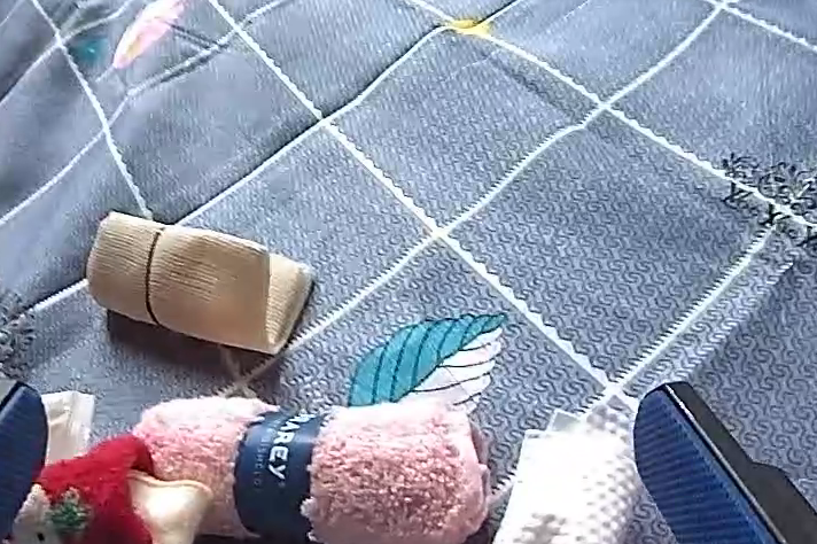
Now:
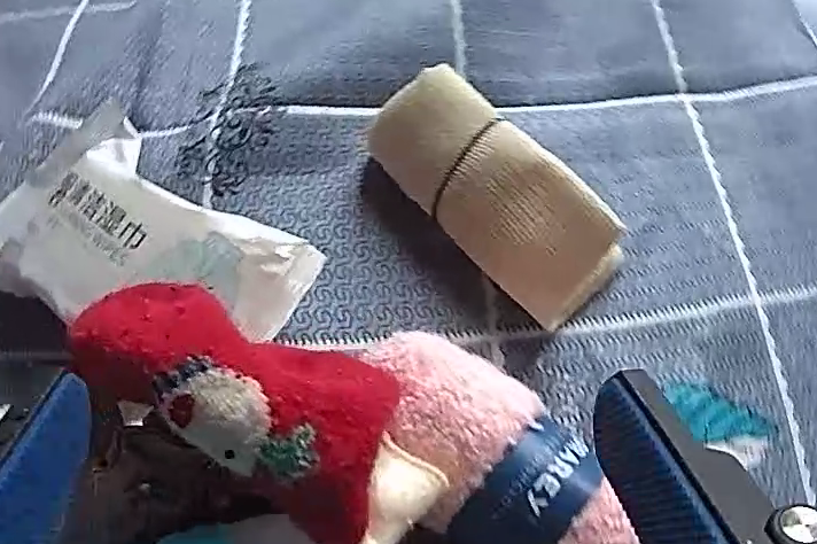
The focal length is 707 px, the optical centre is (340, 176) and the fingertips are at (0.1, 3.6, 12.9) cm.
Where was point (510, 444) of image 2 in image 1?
[239, 441]
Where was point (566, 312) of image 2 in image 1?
[282, 333]
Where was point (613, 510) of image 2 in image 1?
[335, 445]
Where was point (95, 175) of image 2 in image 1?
out of view
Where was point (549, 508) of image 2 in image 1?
[288, 469]
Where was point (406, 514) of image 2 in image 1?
[183, 522]
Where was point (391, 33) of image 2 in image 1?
[83, 212]
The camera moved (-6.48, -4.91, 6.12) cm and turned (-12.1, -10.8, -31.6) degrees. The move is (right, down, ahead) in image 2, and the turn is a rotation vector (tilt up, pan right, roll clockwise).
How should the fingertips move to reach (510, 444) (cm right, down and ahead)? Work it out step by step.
Same point in image 1: (239, 441)
Lens distortion: too large to triangulate
Depth ≈ 17.4 cm
Right of the camera ≈ 4.5 cm
Down from the camera ≈ 7.1 cm
From the fingertips = (right, down, depth) - fingertips = (4.5, 7.1, 17.4) - (0.1, 3.6, 12.9) = (4.4, 3.5, 4.5) cm
Between the fingers? no
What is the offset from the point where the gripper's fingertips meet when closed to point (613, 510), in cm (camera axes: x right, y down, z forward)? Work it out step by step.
Same point in image 1: (335, 445)
Lens distortion: too large to triangulate
Depth ≈ 15.9 cm
Right of the camera ≈ 7.1 cm
Down from the camera ≈ 8.7 cm
From the fingertips = (right, down, depth) - fingertips = (7.1, 8.7, 15.9) - (0.1, 3.6, 12.9) = (7.0, 5.1, 3.0) cm
Between the fingers? no
